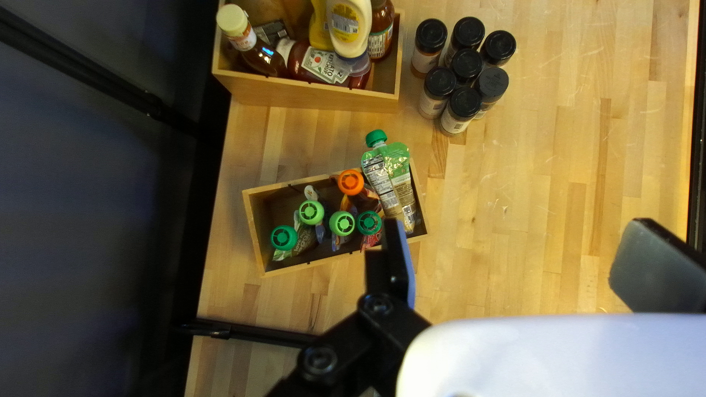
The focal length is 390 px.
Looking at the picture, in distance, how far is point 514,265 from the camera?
0.62m

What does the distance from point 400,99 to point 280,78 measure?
0.688 feet

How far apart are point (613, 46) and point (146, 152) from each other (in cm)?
84.3

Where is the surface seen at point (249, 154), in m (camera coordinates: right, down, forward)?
(-0.174, -0.095, 0.665)

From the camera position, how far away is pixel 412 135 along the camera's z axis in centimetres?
65.1

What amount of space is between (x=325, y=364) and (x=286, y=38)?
2.051 feet

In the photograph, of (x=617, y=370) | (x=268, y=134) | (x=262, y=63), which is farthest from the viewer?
(x=268, y=134)

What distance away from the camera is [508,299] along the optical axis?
0.61 metres

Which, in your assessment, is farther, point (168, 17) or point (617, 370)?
point (168, 17)

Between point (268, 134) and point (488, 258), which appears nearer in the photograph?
point (488, 258)

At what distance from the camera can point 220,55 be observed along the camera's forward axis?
566 millimetres

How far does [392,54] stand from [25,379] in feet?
2.37

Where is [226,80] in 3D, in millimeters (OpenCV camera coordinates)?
(-183, -191, 571)

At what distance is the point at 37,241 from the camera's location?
534 millimetres

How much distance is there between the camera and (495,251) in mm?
623

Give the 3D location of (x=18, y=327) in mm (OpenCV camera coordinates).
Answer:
(-447, 160, 521)

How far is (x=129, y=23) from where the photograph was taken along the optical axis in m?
0.65

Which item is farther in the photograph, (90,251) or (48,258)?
(90,251)

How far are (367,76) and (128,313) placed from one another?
0.62 metres

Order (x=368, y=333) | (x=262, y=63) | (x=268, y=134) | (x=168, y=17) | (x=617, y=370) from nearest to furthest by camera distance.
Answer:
(x=617, y=370)
(x=368, y=333)
(x=262, y=63)
(x=268, y=134)
(x=168, y=17)

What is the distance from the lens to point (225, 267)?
25.59 inches

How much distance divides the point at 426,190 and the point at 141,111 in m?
0.52

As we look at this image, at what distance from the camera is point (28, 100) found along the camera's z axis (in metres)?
0.50
